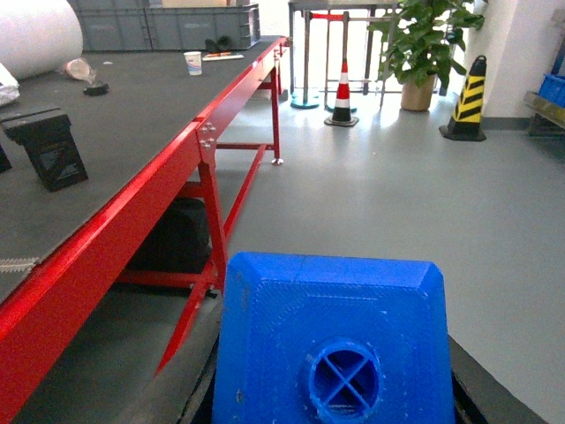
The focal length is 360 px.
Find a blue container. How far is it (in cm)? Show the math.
Position in the image: (334, 340)
Edges: (220, 338), (447, 338)
Apparent span = 447 - 220 = 227 px
True span ≈ 4.3 cm
Distance = focal length * true span / apparent span = 360 * 4.3 / 227 = 6.8 cm
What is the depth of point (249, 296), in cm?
6.5
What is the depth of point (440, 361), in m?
0.065
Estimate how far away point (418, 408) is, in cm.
6.3
